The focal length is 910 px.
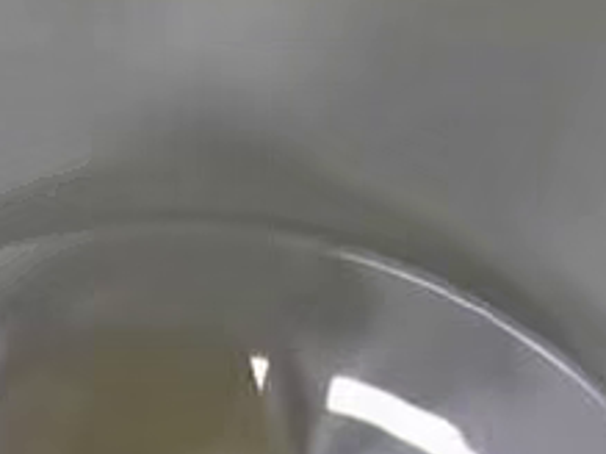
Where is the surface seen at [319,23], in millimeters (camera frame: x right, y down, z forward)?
(3, -57, 265)

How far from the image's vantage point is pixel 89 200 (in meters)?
0.245

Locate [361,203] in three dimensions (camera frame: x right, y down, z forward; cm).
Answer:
(1.5, -0.6, 26.3)

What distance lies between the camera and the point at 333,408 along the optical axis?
0.241 m

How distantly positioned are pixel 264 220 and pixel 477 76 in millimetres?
73

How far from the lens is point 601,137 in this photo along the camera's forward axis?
281 mm

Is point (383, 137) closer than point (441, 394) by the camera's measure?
No

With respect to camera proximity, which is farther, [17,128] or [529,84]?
[529,84]

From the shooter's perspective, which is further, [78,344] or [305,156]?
[305,156]

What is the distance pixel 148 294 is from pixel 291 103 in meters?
0.072

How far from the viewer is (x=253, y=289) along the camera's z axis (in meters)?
0.227

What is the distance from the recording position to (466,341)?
0.240m

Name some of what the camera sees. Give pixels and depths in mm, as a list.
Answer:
- baozi (123, 424): 225 mm

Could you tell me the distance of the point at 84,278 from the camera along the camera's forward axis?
21.8cm

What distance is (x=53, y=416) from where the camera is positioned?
8.72 inches

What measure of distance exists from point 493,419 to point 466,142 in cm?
7.8

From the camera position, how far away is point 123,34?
25.2 centimetres

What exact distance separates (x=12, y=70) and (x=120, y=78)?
1.18 inches
